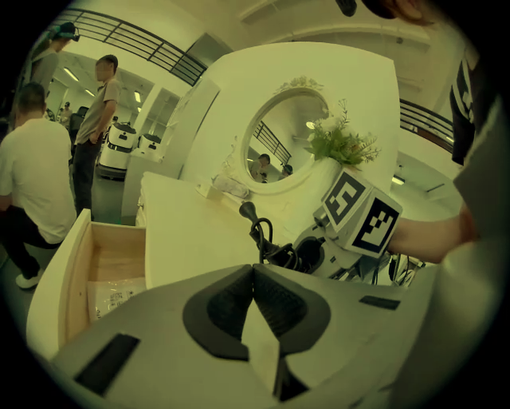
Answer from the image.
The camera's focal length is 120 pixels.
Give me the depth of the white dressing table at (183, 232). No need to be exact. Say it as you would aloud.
Twenty-eight centimetres
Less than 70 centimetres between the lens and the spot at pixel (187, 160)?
No
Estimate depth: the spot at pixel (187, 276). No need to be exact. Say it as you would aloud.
Sixteen centimetres
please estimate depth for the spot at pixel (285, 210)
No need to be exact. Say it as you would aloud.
Forty-six centimetres
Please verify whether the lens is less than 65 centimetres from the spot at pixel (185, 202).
Yes
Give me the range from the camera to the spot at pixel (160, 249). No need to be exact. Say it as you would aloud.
Nineteen centimetres
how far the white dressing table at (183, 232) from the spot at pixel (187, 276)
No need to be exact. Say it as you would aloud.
Fourteen centimetres
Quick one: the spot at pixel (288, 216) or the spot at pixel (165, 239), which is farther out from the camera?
The spot at pixel (288, 216)
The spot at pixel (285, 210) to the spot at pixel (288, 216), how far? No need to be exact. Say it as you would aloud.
Three centimetres
